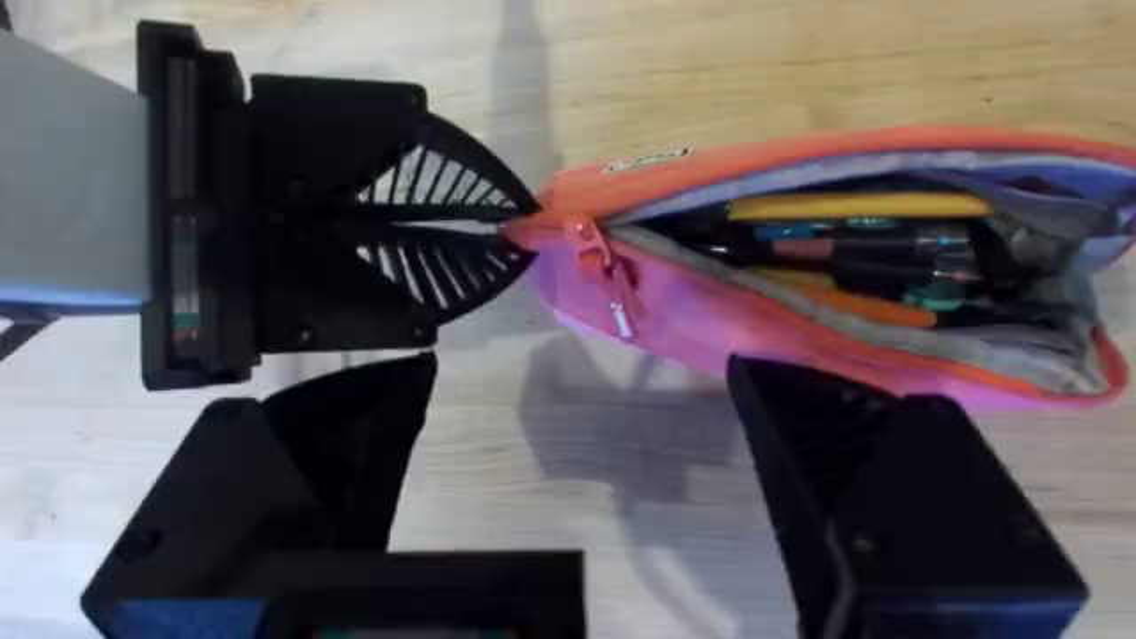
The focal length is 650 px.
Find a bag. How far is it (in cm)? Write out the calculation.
Pixel: (632, 286)
Edges: (518, 244), (1090, 274)
Apparent size = √((1090 − 518)² + (274 − 244)²) = 573 px
Physical size ≈ 20.3 cm
Distance = focal length × physical size / apparent size = 650 × 20.3 / 573 = 23.0 cm
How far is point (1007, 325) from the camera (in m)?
0.232
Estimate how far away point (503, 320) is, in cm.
33.0
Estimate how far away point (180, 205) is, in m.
0.173
